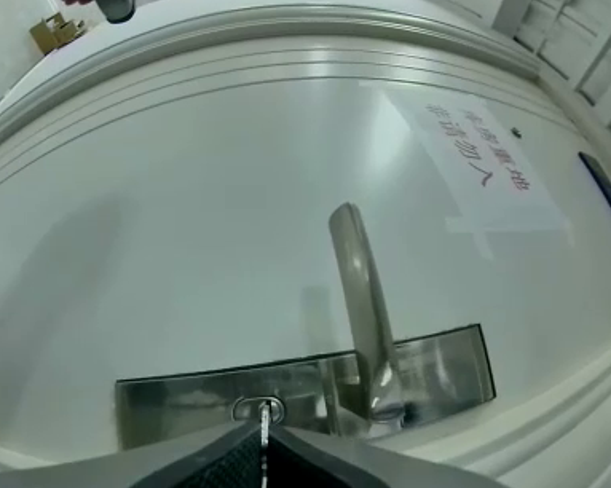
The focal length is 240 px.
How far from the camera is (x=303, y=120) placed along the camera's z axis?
1.090ft

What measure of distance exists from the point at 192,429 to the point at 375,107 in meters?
0.463

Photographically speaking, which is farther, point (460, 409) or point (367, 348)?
point (460, 409)

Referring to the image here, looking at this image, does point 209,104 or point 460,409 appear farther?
point 209,104

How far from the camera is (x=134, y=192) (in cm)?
25.7

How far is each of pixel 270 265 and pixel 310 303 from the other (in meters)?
0.051

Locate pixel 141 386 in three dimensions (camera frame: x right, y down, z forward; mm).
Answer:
(-137, 113, 148)

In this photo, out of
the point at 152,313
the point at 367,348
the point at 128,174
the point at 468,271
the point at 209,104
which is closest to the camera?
the point at 367,348

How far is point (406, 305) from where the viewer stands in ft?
0.682

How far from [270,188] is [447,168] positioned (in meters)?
0.234

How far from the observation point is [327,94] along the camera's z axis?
37.4 centimetres

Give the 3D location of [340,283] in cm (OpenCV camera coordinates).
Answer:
(3.2, 3.4, 21.4)

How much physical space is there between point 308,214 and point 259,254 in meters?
0.066

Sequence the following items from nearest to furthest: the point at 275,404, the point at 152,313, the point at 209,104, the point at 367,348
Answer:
the point at 367,348
the point at 275,404
the point at 152,313
the point at 209,104

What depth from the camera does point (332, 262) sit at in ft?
0.734

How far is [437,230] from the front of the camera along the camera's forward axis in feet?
0.834

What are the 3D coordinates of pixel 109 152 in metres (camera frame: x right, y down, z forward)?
(-0.285, -0.156, 0.298)

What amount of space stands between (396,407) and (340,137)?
305 millimetres

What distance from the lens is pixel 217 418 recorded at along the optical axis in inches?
5.53

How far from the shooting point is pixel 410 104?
38.5cm

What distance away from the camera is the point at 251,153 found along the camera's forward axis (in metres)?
0.292

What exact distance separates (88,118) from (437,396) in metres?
0.684
